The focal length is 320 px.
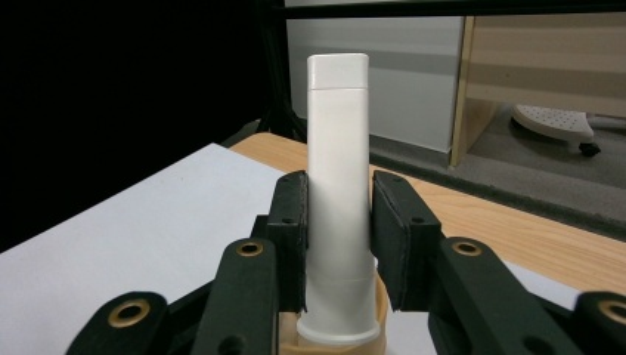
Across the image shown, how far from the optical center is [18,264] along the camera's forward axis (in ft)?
1.132

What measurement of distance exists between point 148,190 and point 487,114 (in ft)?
5.203

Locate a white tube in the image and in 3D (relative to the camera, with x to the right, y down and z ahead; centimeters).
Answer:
(337, 200), at (0.7, 0.6, 8.4)

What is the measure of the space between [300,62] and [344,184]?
1.594 metres

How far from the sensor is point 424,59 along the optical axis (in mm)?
1220

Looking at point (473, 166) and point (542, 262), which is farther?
point (473, 166)

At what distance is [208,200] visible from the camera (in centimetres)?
39.5

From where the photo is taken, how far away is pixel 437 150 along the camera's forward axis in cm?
138.3

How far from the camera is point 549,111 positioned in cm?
144.6

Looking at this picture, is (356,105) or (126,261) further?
(126,261)

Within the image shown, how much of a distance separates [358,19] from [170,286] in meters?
1.293

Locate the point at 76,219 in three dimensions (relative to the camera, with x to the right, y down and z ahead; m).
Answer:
(-0.295, 0.053, 0.397)

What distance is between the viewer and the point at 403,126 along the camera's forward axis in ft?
4.660

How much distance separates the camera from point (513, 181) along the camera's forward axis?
1274mm

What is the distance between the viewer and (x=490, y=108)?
1.547 metres

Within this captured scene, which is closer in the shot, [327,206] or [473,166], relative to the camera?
[327,206]

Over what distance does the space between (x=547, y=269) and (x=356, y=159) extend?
277mm

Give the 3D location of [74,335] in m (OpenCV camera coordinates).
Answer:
(-0.196, 0.130, 0.263)
